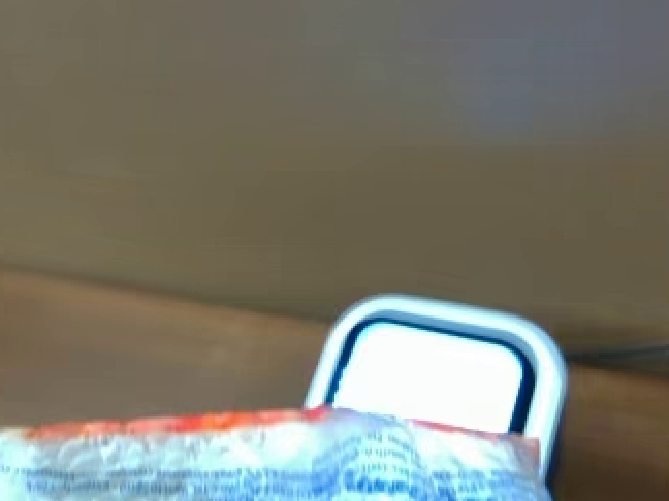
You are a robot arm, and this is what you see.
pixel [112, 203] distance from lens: 15.7 inches
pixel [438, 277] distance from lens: 13.2 inches
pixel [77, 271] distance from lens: 18.7 inches
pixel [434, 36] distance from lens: 9.7 inches
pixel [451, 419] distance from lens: 9.3 inches
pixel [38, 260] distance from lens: 19.3 inches
